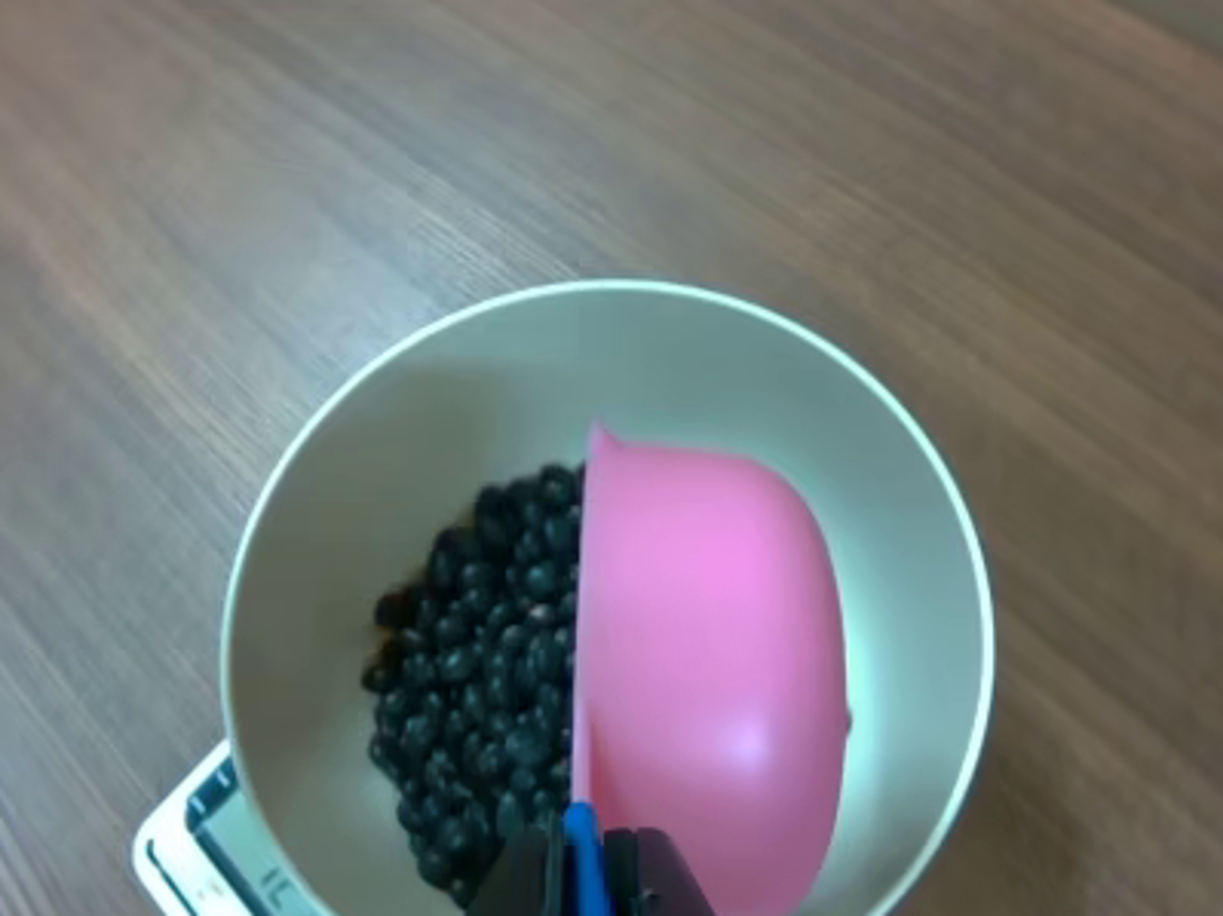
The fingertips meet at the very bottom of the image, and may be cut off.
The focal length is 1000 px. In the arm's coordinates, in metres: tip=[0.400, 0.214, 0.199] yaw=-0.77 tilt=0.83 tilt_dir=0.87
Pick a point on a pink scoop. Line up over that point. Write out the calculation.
Pink scoop: pixel (709, 739)
Spot straight below the gripper: (647, 911)
Error right in the picture ≈ 0.012 m
Error up in the picture ≈ 0.016 m
Picture right, in the arm's axes = (cos(yaw), sin(yaw)) = (cos(-0.77), sin(-0.77)) = (0.718, -0.696)
Picture up, in the arm's axes = (-sin(yaw), cos(yaw)) = (0.696, 0.718)
Move = error right × picture right + error up × picture up = 0.012 × (0.718, -0.696) + 0.016 × (0.696, 0.718) = (0.020, 0.003) m
Goal = tip + move = (0.400, 0.214) + (0.020, 0.003) = (0.420, 0.217) m
Length of the move = √(0.020² + 0.003²) = 0.02022 m
Already lined up (within 0.02 m)? 0.02022 ≥ 0.02, so no
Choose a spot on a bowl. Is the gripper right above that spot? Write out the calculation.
Bowl: pixel (654, 359)
Spot straight below the gripper: (647, 911)
Error right in the picture ≈ 0.006 m
Error up in the picture ≈ 0.135 m
Picture right, in the arm's axes = (cos(yaw), sin(yaw)) = (cos(-0.77), sin(-0.77)) = (0.718, -0.696)
Picture up, in the arm's axes = (-sin(yaw), cos(yaw)) = (0.696, 0.718)
Move = error right × picture right + error up × picture up = 0.006 × (0.718, -0.696) + 0.135 × (0.696, 0.718) = (0.098, 0.093) m
Goal = tip + move = (0.400, 0.214) + (0.098, 0.093) = (0.498, 0.307) m
Length of the move = √(0.098² + 0.093²) = 0.135 m
Lined up (within 0.02 m)? 0.135 ≥ 0.02, so no
